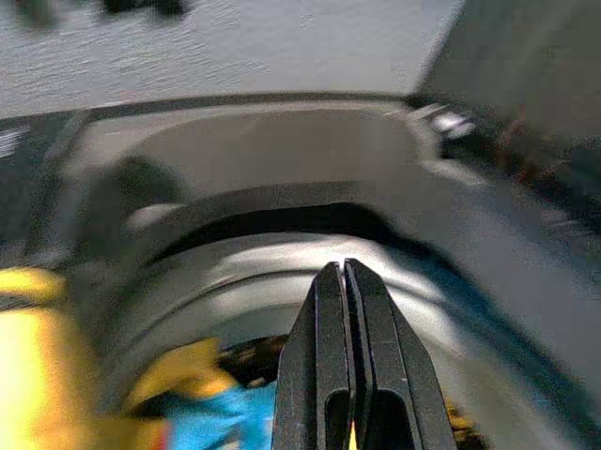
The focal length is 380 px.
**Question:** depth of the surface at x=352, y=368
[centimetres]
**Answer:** 7.1

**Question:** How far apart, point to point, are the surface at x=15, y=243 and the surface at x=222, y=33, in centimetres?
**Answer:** 29.0

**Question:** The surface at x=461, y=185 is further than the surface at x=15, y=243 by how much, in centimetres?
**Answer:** 11.0

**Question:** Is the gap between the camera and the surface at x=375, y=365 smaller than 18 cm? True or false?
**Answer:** True

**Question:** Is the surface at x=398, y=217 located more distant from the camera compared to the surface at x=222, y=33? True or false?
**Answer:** False

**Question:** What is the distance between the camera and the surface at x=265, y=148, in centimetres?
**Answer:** 27.6

